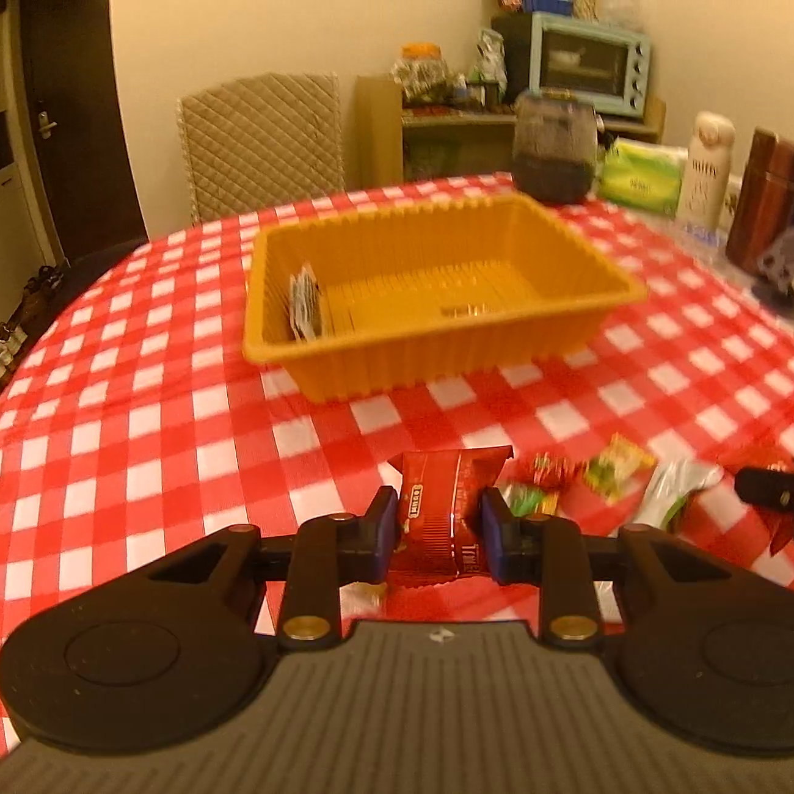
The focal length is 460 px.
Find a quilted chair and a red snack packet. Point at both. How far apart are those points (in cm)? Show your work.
Quilted chair: pixel (264, 147), depth ≈ 100.4 cm
Red snack packet: pixel (447, 507), depth ≈ 13.9 cm
Difference in the image plane ≈ 80.0 cm
Depth difference = 100.4 - 13.9 = 86.5 cm
Total distance = sqrt(difference in the image plane^2 + depth difference^2) = sqrt(80.0^2 + 86.5^2) = 117.8 cm
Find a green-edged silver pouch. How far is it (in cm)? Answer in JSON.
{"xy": [676, 489], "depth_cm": 22.9}
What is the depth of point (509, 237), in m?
0.447
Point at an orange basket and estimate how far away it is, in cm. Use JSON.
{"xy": [429, 361], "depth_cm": 30.2}
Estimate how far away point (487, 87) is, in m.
1.087
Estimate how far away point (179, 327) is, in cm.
37.7
